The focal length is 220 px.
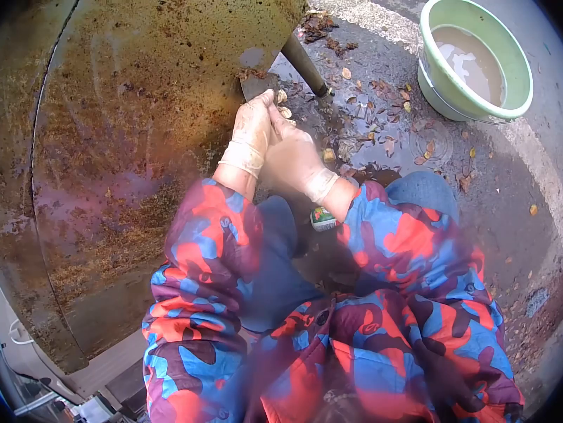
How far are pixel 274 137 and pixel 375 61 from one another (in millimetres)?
570

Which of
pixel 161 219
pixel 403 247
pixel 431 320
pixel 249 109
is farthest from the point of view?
pixel 161 219

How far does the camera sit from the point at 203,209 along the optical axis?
247 mm

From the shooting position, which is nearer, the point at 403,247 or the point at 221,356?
the point at 221,356

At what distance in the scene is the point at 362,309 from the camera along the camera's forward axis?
214 millimetres

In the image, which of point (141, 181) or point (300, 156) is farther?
point (300, 156)

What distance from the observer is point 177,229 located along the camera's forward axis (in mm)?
254

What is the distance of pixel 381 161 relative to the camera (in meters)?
0.625

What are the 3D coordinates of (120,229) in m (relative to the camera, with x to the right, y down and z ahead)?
(-0.209, 0.024, 0.222)

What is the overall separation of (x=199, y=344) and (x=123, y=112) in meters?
0.246

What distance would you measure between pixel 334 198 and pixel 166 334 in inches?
9.98

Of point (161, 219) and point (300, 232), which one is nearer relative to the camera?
point (161, 219)

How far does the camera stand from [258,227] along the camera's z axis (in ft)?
0.900

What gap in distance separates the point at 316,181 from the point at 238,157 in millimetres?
105

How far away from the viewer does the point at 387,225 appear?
24.3 centimetres

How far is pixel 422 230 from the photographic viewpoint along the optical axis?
0.227 meters

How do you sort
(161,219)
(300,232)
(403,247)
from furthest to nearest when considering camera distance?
(300,232) → (161,219) → (403,247)

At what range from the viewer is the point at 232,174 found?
25.9cm

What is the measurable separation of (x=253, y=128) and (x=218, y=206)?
0.110 m

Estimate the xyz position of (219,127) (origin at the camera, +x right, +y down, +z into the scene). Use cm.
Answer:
(-9.1, -12.5, 29.3)

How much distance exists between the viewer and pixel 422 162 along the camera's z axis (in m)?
0.567

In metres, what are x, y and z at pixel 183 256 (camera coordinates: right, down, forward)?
(-0.115, 0.053, 0.231)

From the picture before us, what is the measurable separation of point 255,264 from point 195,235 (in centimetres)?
8.8
